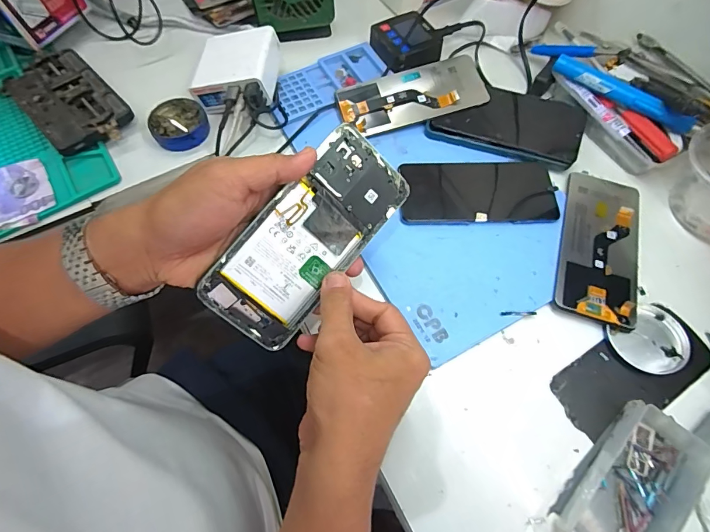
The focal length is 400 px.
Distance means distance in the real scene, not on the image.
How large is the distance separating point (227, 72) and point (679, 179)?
1.648ft

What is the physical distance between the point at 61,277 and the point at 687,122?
22.82 inches

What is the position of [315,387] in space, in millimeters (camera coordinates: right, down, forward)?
(-24, 74, 241)

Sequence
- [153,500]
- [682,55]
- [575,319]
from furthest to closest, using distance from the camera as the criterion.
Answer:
[682,55]
[575,319]
[153,500]

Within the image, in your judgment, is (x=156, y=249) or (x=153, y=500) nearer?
(x=156, y=249)

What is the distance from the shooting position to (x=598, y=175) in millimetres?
433

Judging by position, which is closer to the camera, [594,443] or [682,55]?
[594,443]

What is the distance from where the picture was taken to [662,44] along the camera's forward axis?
43.4 cm

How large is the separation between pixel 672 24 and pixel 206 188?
1.672 ft

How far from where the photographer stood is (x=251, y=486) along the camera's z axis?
367 mm

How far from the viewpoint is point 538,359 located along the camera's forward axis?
0.353 m

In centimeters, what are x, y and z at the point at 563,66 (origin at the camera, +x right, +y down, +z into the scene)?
(22.7, -21.7, 43.4)

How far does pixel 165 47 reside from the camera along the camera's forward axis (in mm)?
519

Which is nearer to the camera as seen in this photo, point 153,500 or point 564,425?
point 153,500

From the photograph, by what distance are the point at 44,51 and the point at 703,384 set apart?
30.60 inches

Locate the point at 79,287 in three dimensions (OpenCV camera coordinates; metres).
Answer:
(-0.184, 0.015, 0.266)

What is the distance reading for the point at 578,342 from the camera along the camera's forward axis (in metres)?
0.358

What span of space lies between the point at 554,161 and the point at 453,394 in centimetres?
26.9

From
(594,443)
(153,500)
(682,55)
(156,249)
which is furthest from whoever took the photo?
(682,55)

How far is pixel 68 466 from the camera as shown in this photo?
24.6 cm

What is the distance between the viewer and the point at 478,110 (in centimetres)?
44.3

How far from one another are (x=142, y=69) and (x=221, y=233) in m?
0.375

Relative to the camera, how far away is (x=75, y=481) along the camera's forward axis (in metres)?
0.247
